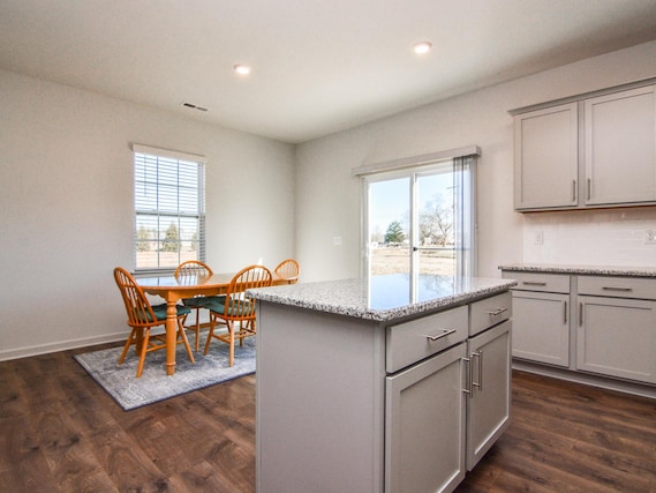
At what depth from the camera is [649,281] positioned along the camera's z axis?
8.20 feet

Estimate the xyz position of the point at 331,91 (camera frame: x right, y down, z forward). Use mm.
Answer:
(34, -1626, 3759)

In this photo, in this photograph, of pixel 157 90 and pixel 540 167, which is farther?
pixel 157 90

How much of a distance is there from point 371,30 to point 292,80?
3.48 feet

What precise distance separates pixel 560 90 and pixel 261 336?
343 centimetres

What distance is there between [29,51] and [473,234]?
431cm

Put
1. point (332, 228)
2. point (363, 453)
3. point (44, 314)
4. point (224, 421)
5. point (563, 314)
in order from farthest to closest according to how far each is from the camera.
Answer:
point (332, 228), point (44, 314), point (563, 314), point (224, 421), point (363, 453)

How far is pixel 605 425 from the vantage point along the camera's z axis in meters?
2.16

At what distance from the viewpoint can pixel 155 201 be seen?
4.27 m

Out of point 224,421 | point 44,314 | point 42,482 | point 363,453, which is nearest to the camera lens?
point 363,453

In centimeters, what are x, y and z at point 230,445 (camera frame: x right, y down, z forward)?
(-53, 107, 192)

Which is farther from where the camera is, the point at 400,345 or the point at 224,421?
the point at 224,421

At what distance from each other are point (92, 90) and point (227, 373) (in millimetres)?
3257

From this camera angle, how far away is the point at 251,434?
2.03 m

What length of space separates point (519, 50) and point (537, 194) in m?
1.19

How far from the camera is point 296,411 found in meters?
1.29

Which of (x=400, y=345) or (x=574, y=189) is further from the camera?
(x=574, y=189)

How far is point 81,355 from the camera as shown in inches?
135

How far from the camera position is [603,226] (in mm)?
3048

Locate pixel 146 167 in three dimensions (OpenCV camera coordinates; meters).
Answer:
(-2.14, -0.92, 4.18)

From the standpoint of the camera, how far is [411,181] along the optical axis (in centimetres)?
434

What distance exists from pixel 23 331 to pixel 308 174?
3.94 metres

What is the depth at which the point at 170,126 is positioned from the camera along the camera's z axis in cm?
435
